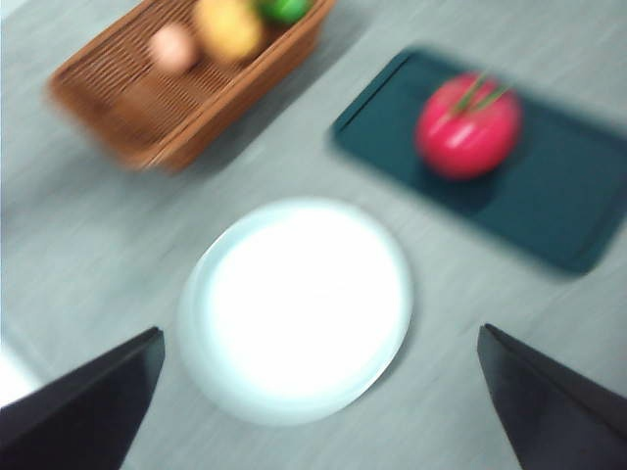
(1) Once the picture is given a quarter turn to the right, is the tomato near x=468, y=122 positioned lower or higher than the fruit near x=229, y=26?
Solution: Lower
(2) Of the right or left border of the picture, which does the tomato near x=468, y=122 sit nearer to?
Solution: Right
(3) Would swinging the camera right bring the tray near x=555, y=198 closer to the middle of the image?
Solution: Yes
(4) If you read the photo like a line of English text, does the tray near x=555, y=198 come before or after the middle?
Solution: After
